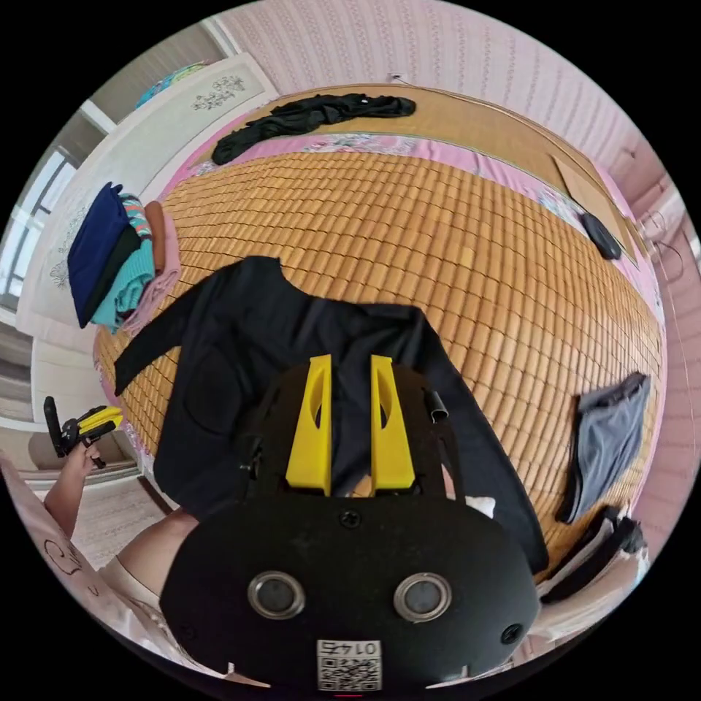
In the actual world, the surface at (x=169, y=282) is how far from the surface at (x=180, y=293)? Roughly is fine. 0.07 m.
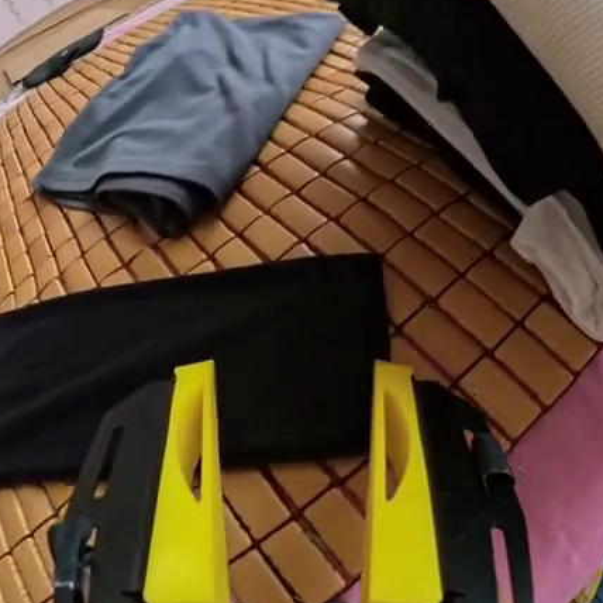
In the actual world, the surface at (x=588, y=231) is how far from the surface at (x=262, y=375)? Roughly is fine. 0.20 m.
